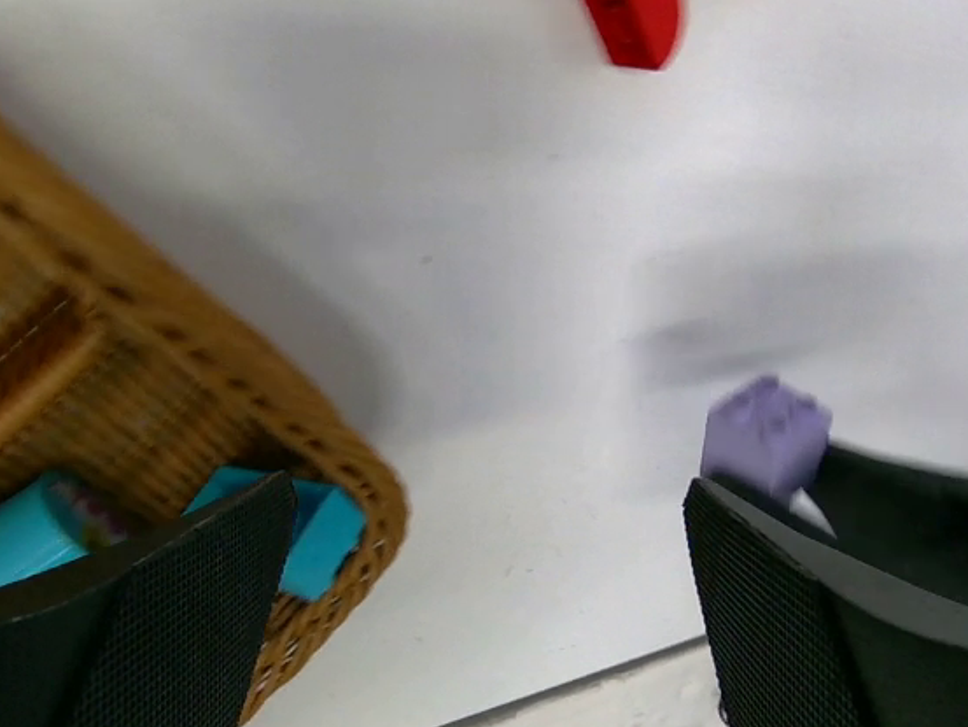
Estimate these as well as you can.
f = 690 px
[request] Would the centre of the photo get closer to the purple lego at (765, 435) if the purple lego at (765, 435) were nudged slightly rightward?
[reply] No
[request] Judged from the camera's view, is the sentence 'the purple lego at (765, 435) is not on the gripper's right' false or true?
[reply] False
